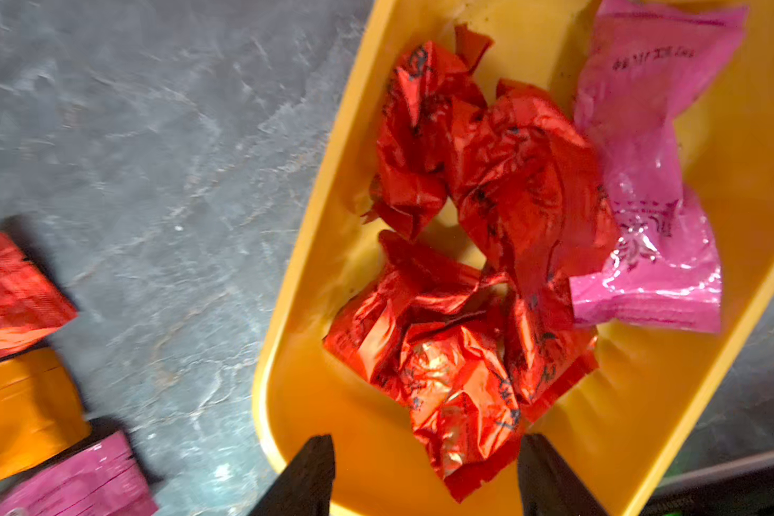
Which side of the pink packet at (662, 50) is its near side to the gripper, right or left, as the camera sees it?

left

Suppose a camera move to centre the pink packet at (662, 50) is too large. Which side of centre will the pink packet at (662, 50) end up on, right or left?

left

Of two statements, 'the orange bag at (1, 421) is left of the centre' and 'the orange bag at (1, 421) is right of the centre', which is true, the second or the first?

the first

